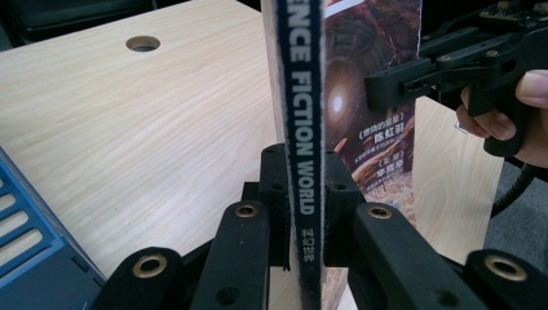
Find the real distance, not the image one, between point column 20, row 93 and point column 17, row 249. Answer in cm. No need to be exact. Roughly 21 cm
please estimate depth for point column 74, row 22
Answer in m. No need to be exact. Roughly 0.86 m
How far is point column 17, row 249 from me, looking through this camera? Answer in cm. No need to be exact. Roughly 22 cm
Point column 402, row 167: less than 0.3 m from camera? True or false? True
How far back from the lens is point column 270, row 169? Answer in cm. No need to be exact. Roughly 9 cm
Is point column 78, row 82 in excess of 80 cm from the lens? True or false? False
